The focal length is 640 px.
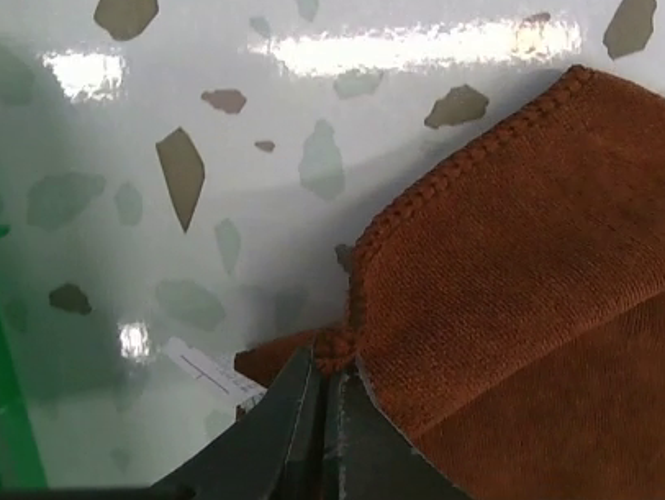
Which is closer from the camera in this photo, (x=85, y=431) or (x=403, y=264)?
(x=403, y=264)

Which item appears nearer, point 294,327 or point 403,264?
point 403,264

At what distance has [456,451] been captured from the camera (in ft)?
0.616

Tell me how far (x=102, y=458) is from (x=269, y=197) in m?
0.091

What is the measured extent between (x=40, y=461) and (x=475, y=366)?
0.414 feet

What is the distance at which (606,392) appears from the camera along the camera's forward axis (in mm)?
195

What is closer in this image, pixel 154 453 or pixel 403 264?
pixel 403 264

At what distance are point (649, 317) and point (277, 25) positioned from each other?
0.140 meters

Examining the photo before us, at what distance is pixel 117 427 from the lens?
18.7 centimetres

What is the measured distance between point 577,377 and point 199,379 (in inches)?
4.49

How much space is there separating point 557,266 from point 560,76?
57 millimetres

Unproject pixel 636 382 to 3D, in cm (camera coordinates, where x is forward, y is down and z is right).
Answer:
(19.6, 4.2, 9.6)

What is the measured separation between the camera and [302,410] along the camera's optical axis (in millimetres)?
103

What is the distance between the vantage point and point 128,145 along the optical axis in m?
0.170

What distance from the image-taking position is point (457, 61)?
177mm

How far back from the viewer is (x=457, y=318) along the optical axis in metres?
0.159

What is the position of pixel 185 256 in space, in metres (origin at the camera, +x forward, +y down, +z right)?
(0.179, 0.002, -0.040)

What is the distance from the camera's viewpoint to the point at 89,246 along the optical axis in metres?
0.174

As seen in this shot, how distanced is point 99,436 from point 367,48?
0.134 m

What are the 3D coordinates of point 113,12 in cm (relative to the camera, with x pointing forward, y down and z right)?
(16.2, -5.9, -5.5)

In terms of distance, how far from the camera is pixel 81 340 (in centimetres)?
17.9
